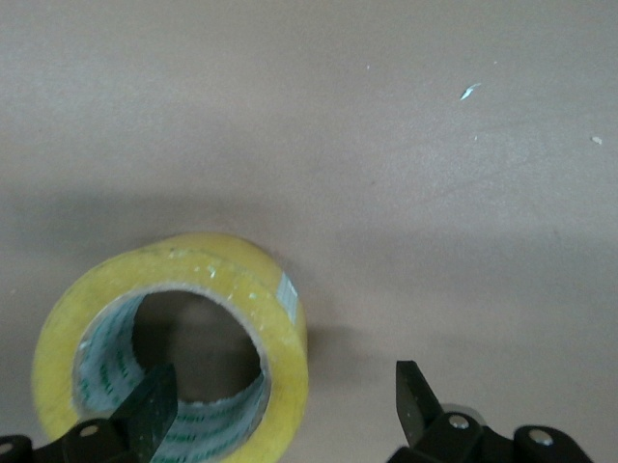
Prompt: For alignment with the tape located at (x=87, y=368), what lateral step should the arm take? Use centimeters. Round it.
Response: 8 centimeters to the left

